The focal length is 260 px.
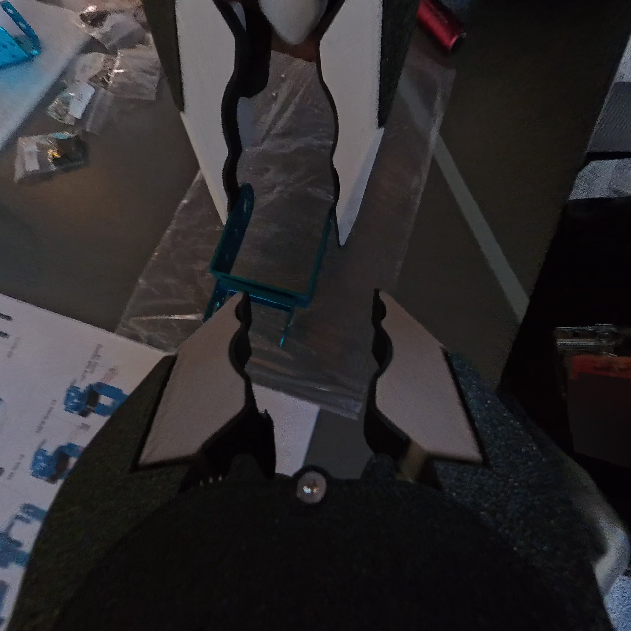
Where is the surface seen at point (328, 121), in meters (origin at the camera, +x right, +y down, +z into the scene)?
(0.011, -0.162, 0.221)

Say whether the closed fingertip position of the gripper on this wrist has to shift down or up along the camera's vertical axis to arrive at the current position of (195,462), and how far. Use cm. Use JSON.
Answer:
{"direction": "down", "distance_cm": 4.8}

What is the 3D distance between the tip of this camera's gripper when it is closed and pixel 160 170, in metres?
0.177

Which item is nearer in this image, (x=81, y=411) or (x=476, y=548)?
(x=476, y=548)

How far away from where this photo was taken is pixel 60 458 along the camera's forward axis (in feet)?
0.545

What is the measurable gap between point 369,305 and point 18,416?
244mm

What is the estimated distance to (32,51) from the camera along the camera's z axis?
0.249m

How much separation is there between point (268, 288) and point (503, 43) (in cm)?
30.7

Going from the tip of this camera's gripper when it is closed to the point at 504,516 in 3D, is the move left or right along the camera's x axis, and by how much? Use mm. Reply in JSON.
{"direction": "right", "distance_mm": 36}

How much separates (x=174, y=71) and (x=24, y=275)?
195 millimetres

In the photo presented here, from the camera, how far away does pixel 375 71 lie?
0.108 m

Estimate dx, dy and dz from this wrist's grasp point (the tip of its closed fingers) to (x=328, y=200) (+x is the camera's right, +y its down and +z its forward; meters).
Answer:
(0.010, -0.073, 0.050)

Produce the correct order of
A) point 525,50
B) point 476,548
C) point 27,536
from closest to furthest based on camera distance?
point 476,548, point 27,536, point 525,50

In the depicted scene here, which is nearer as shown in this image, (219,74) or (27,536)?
(219,74)

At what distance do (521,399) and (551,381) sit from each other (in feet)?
0.120

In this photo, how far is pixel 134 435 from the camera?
0.064 meters

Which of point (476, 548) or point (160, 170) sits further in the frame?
point (160, 170)

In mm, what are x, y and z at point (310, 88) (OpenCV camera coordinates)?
(-4, -197, 230)

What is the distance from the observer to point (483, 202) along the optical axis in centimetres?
19.6

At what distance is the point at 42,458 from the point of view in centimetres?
16.7

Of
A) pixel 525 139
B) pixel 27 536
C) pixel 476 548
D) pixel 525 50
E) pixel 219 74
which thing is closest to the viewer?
pixel 476 548

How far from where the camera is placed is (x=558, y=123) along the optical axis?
0.687 ft

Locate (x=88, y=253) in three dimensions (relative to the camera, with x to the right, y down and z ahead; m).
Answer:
(-0.173, -0.047, 0.202)

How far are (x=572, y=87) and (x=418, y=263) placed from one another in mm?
206

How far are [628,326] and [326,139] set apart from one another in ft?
0.998

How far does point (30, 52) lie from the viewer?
0.816ft

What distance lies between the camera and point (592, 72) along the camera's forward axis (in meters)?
0.220
